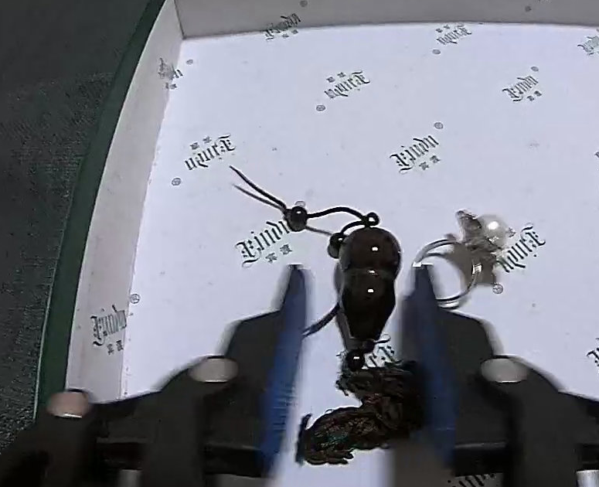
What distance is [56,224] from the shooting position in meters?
0.152

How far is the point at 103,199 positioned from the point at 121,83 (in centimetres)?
4.4

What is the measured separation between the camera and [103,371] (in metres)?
0.117

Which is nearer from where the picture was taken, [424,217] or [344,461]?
[344,461]

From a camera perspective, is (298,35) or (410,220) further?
(298,35)

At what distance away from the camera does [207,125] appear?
17.0 cm

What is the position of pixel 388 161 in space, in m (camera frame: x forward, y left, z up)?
(0.155, -0.029, 0.027)

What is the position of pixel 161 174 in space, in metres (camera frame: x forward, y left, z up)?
(0.160, 0.048, 0.023)

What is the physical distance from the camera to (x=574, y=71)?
17.1 centimetres

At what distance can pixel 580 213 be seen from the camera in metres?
0.138

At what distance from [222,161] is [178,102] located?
0.039 m

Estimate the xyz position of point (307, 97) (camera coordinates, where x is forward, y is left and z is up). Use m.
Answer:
(0.173, -0.002, 0.054)

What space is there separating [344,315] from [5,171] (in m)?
0.143

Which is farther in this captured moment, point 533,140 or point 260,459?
point 533,140

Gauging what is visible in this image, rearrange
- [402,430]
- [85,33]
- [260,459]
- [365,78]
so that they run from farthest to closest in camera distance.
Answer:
[85,33]
[365,78]
[402,430]
[260,459]

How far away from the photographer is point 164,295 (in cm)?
13.7

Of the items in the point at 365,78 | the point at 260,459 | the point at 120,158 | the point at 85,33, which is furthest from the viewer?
the point at 85,33

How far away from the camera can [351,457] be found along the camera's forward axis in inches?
4.30

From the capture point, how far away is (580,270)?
0.128m

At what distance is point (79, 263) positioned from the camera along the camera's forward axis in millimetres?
115

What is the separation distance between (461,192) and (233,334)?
0.290ft

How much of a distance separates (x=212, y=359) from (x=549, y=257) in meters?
0.103

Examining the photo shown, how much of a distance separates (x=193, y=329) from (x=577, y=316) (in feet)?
0.361
